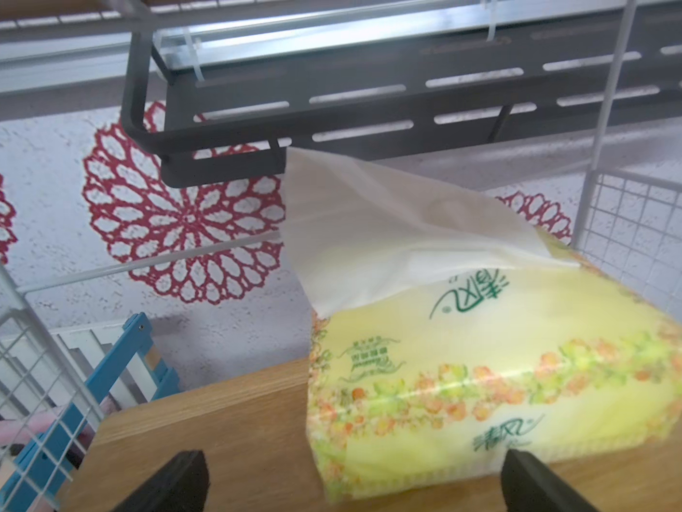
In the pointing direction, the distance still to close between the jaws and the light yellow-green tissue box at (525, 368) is 21 millimetres.
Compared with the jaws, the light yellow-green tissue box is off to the right.
